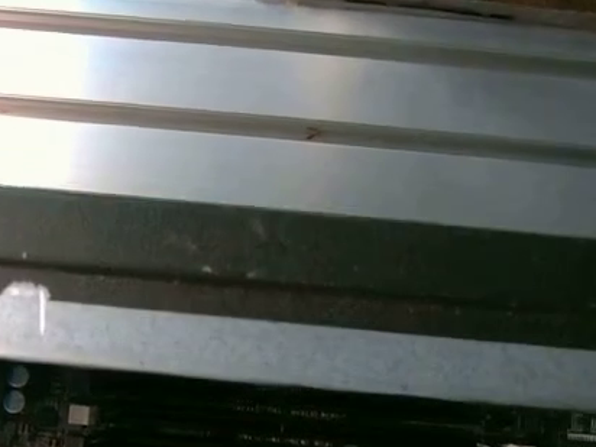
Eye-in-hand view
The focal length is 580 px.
extra depth of pixel (269, 54) over pixel (28, 424) ... 0.06 m
camera range to pixel (232, 103) ... 0.25 m
closest to lens, pixel (572, 36) or pixel (418, 372) ... Pixel (418, 372)
pixel (269, 54) to pixel (232, 103) straight line ... 0.03 m
pixel (12, 269) z distance from camera ... 0.06 m
